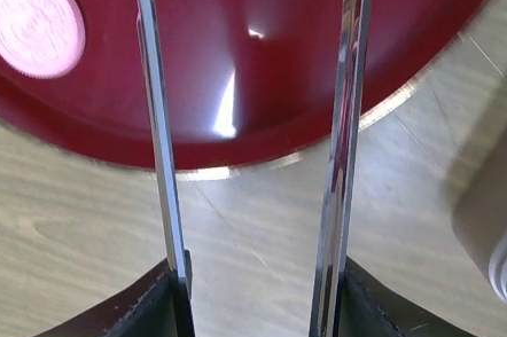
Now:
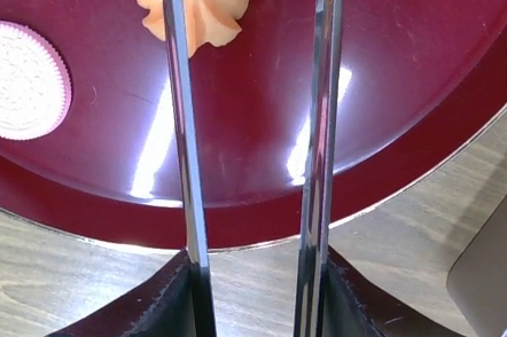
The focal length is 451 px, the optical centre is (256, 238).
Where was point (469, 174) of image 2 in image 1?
[464, 103]
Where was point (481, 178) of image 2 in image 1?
[477, 107]
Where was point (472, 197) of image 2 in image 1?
[469, 128]
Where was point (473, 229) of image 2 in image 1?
[474, 164]
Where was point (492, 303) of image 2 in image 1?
[486, 226]
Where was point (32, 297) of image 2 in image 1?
[58, 233]
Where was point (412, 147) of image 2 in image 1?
[396, 69]
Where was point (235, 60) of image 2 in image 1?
out of view
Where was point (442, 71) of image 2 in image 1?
out of view
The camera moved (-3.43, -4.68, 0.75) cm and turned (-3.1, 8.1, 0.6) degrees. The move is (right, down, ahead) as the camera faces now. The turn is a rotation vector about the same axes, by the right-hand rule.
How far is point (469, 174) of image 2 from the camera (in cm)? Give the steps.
Match in image 1: (464, 103)
Lens distortion: small
With the camera's turn undone = (464, 103) rotated by (3.1, -8.1, -0.6) degrees = (392, 82)
Shift in y = 82 - 174 = -92 px
Pixels from centre = 82 - 238 = -156 px
Depth = (focal length · move down - pixels from centre · move ahead) / shift = (451 · (-4.68) - (-156) · 0.75) / (-92) = (-2110.68 - (-117)) / (-92) = -1993.68 / (-92) = 21.7 cm
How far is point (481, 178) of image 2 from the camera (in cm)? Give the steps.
Match in image 1: (477, 107)
Lens distortion: small
With the camera's turn undone = (477, 107) rotated by (3.1, -8.1, -0.6) degrees = (404, 86)
Shift in y = 86 - 178 = -92 px
Pixels from centre = 86 - 238 = -152 px
Depth = (focal length · move down - pixels from centre · move ahead) / shift = (451 · (-4.68) - (-152) · 0.75) / (-92) = (-2110.68 - (-114)) / (-92) = -1996.68 / (-92) = 21.7 cm
